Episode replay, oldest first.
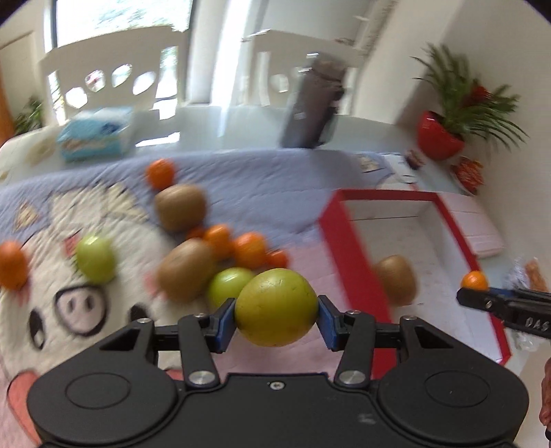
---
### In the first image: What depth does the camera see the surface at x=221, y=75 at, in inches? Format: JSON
{"result_in": 47.1}

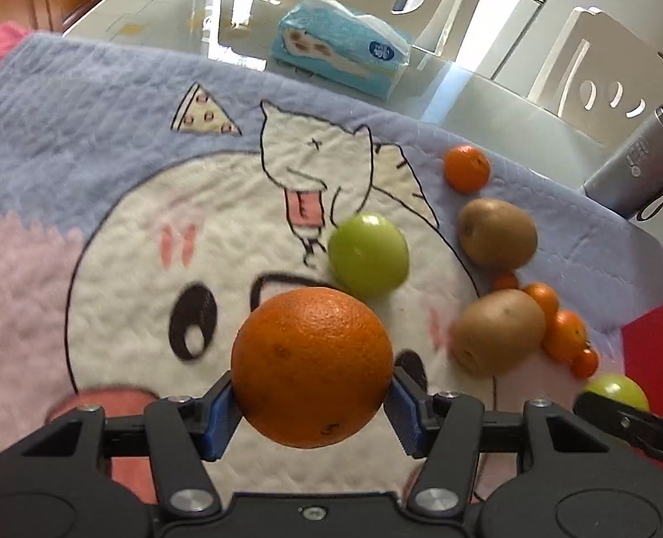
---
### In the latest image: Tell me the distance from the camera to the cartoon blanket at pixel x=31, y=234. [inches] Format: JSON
{"result_in": 8.6}

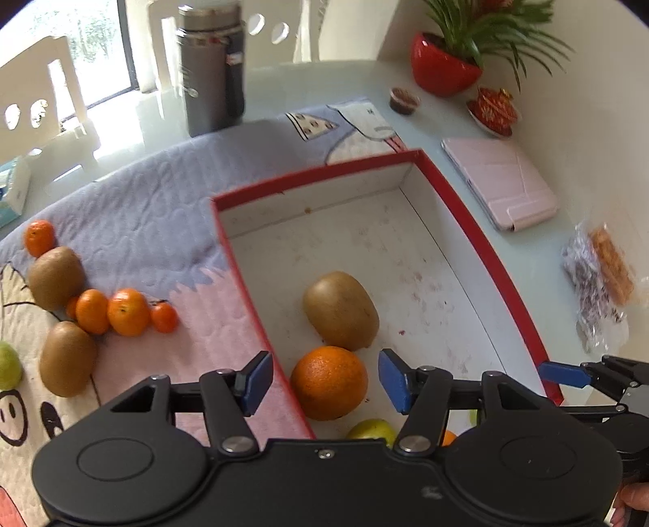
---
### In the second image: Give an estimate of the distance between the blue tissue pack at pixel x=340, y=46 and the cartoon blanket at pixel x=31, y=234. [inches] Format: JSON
{"result_in": 12.7}

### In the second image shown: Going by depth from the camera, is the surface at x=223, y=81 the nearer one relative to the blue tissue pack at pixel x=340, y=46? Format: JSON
{"result": true}

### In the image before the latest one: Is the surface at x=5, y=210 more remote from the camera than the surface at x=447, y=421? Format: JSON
{"result": true}

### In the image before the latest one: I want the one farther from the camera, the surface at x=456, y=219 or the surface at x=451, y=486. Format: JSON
{"result": "surface at x=456, y=219"}

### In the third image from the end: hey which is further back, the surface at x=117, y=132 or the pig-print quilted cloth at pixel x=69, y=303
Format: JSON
{"result": "surface at x=117, y=132"}

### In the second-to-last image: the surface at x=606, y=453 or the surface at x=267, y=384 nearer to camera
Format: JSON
{"result": "surface at x=606, y=453"}

